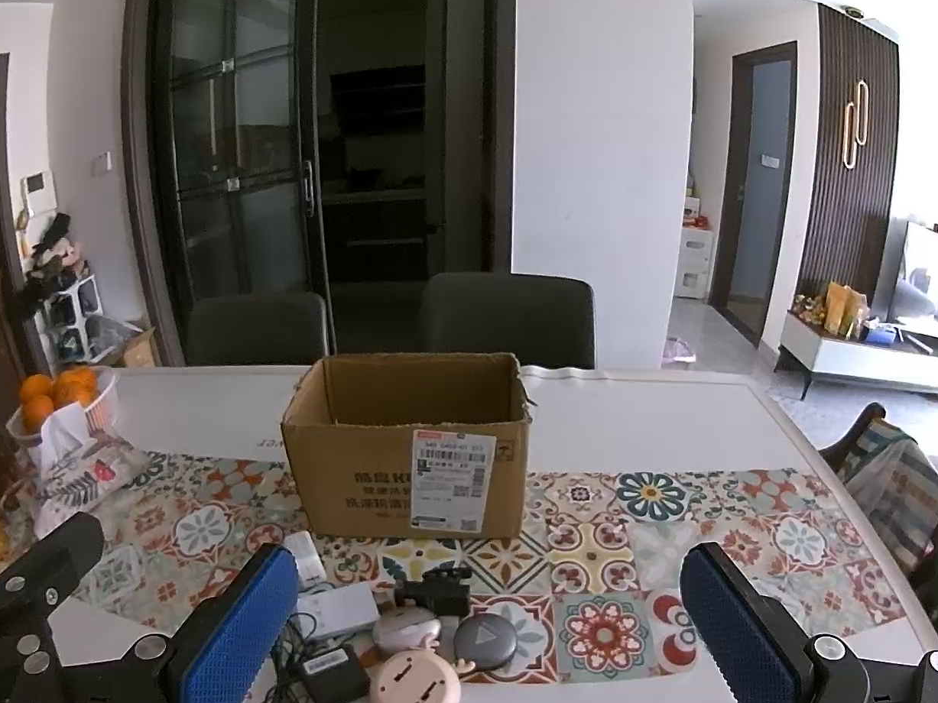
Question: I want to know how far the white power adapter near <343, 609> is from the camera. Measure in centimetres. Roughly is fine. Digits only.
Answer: 40

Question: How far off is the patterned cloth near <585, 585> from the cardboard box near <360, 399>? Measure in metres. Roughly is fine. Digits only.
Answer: 0.34

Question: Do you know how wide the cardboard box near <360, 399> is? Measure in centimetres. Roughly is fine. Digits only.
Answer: 23

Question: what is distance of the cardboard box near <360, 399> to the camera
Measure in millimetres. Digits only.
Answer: 566

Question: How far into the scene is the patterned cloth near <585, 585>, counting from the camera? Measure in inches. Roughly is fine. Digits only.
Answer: 18

